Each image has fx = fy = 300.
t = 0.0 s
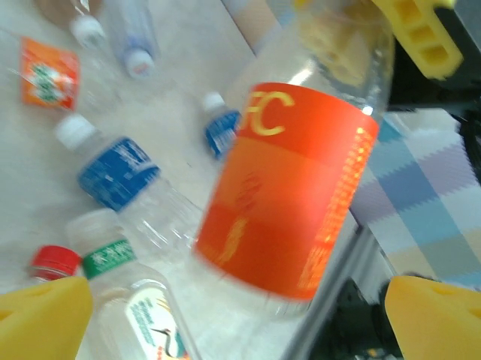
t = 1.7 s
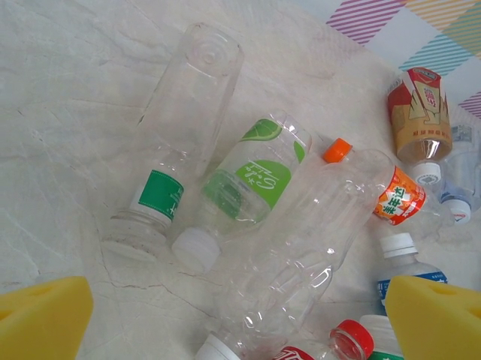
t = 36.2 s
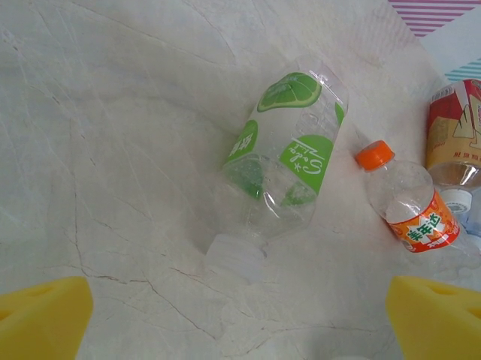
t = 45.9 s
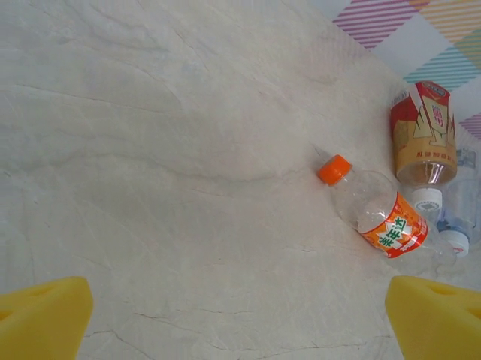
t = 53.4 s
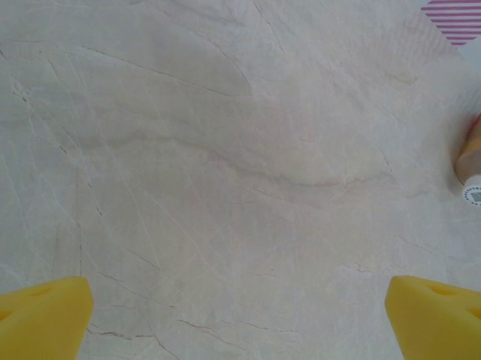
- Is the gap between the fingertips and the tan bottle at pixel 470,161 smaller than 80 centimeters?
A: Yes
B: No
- A
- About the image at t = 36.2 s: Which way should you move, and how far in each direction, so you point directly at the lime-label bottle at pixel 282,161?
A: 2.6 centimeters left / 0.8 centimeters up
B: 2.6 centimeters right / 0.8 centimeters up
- B
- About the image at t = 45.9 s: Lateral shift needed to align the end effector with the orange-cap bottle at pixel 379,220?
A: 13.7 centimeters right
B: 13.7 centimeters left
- A
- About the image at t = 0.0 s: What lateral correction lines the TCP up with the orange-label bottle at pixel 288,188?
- 1.8 centimeters right
